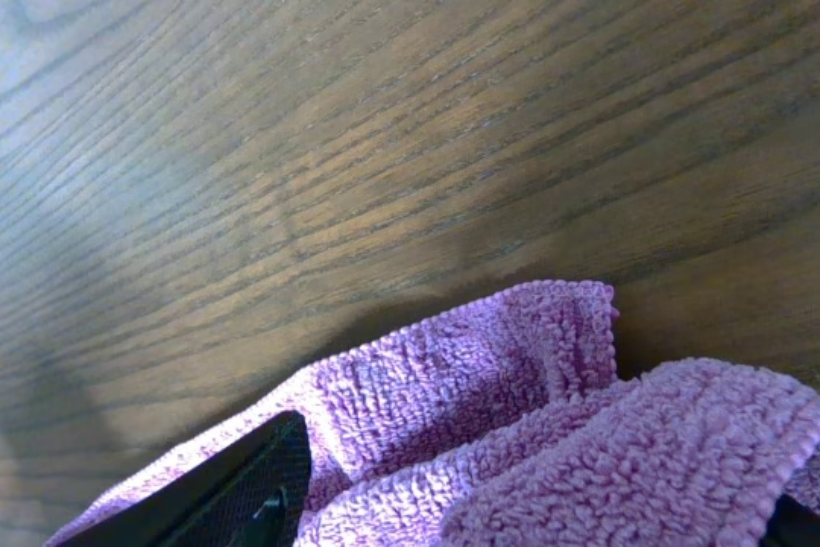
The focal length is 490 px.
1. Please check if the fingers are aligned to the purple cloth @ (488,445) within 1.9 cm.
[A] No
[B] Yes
[B] Yes
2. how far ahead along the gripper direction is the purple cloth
1.0 cm
